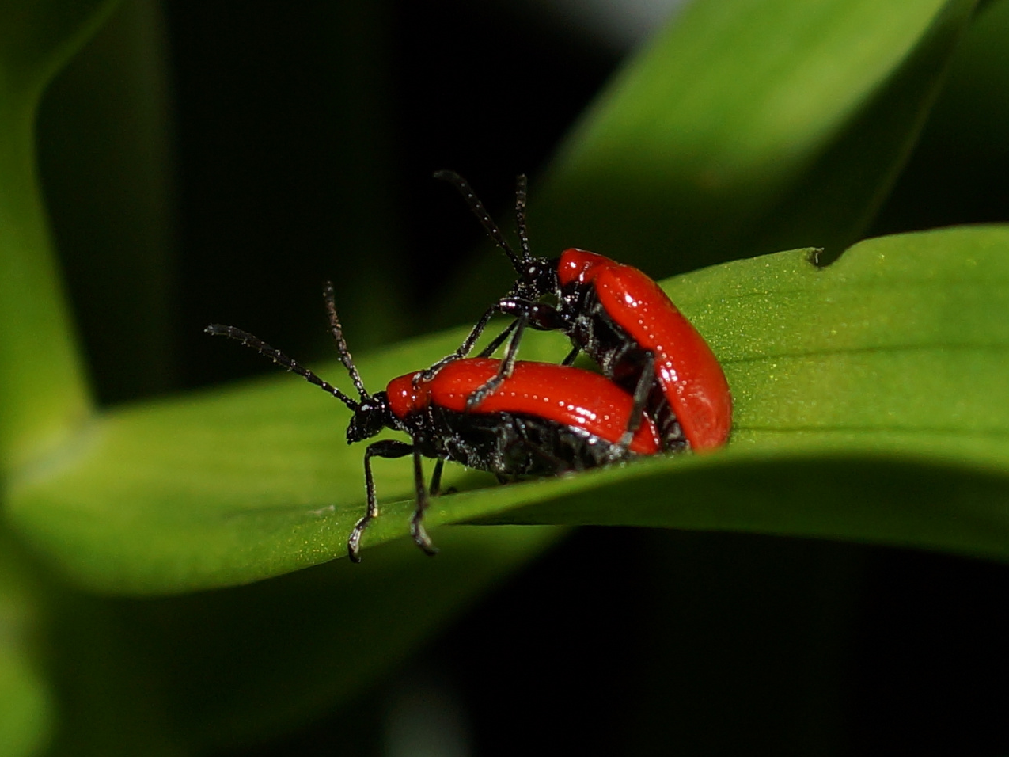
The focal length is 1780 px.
What's the depth of the red beetle located at x=487, y=424 in this frame? Report lengths in cm. No need to be exact. Reply in plain English.
Estimated at 4 centimeters.
Could you tell me how long the red beetle located at x=487, y=424 is in the real world? Report lengths in cm. No need to be exact. Reply in plain English.
Probably 1 centimeter.
